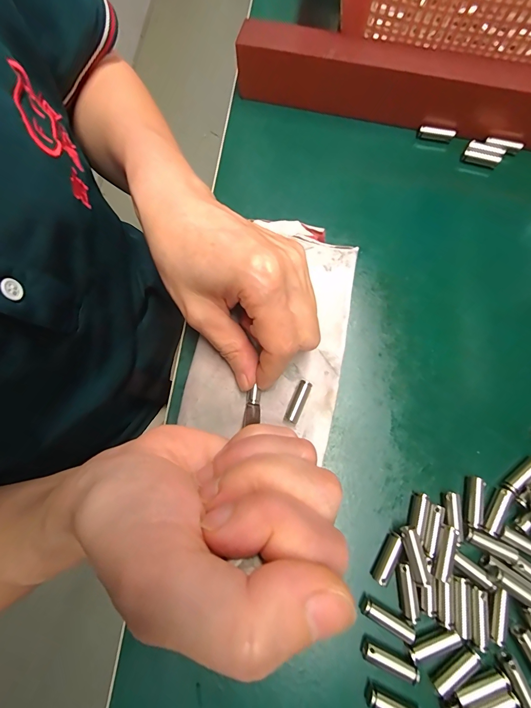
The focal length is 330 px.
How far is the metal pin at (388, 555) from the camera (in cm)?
16.6
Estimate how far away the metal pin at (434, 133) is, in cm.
24.5
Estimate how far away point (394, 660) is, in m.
0.150
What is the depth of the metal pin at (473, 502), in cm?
17.2
